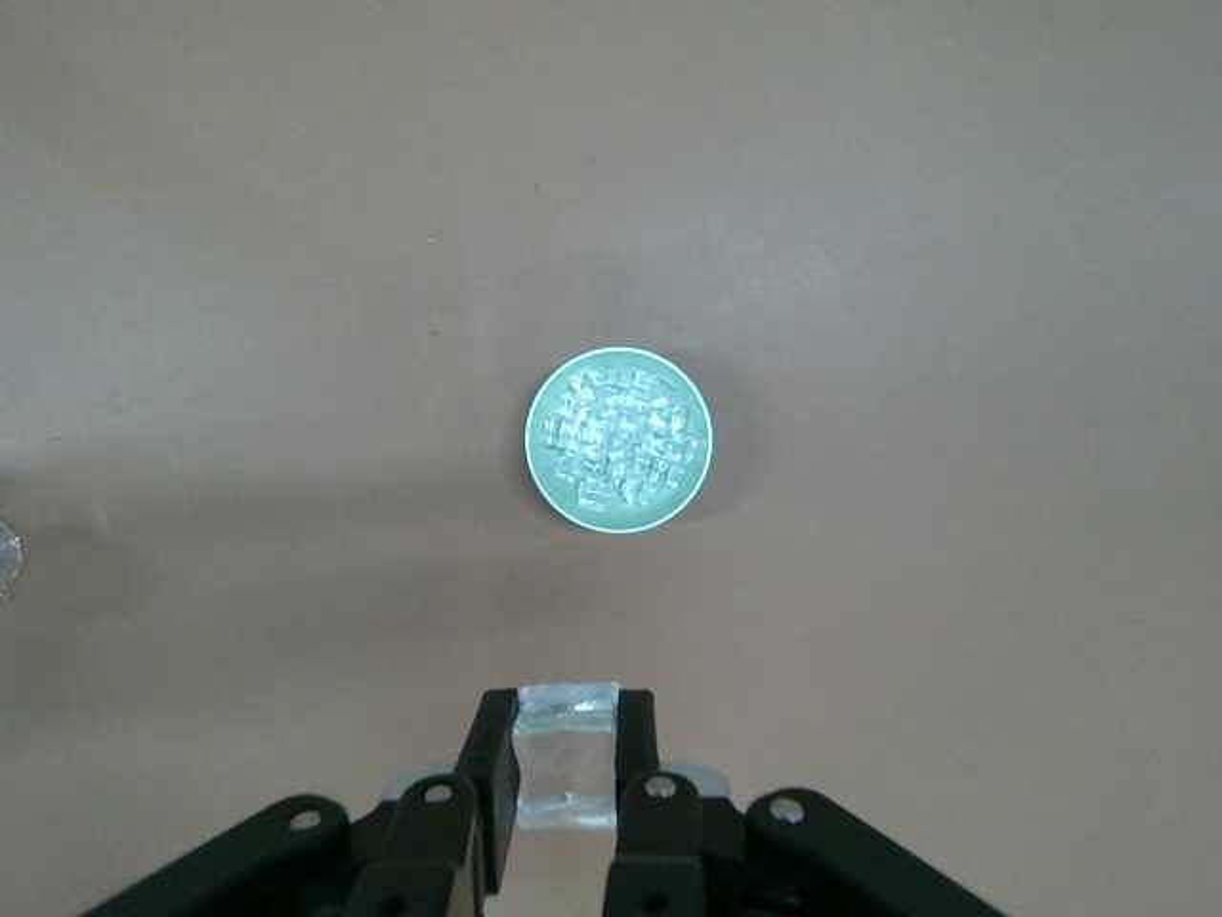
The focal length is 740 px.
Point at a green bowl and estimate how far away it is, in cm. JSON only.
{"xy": [621, 516], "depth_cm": 56.0}
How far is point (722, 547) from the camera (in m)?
0.591
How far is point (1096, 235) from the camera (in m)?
0.551
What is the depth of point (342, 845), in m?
0.110
